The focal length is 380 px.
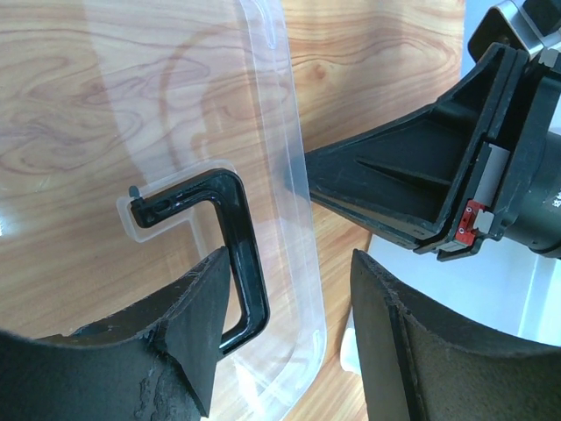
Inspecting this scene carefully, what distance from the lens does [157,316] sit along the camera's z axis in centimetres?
8.3

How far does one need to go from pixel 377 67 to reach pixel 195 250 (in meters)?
0.183

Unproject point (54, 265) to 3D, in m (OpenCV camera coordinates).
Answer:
(-0.073, 0.018, 0.124)

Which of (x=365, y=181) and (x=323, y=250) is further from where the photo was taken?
(x=323, y=250)

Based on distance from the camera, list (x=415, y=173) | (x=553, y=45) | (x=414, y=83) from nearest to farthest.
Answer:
(x=415, y=173) < (x=553, y=45) < (x=414, y=83)

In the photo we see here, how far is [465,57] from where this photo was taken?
39.4 cm

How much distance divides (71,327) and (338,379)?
0.742 feet

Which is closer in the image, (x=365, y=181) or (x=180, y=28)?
(x=180, y=28)

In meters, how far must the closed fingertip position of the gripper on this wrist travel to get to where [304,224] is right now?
0.059

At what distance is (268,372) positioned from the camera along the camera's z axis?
224mm

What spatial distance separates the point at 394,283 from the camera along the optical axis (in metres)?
0.106

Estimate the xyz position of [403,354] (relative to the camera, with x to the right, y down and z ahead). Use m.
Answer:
(0.026, 0.030, 0.078)

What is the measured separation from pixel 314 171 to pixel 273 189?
2.4 centimetres

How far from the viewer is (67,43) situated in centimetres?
11.6

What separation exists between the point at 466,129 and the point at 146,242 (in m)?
0.154

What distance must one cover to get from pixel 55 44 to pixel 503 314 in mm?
253

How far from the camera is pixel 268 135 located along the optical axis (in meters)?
0.190

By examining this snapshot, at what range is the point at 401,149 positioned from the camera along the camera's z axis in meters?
0.185

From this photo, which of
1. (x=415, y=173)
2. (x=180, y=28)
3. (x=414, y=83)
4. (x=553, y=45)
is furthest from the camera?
(x=414, y=83)

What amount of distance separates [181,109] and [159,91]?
0.036ft

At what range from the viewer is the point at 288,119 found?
0.190m

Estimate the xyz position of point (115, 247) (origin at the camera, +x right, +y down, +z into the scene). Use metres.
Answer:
(-0.060, 0.014, 0.139)

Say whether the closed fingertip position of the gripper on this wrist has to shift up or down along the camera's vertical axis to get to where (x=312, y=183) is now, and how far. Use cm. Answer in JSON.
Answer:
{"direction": "up", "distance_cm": 3.2}

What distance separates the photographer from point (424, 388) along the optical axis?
0.216 feet

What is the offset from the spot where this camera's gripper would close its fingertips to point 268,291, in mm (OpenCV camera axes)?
(-10, 26, 62)

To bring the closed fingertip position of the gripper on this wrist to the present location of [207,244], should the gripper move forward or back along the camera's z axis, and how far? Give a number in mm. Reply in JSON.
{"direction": "forward", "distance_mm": 23}
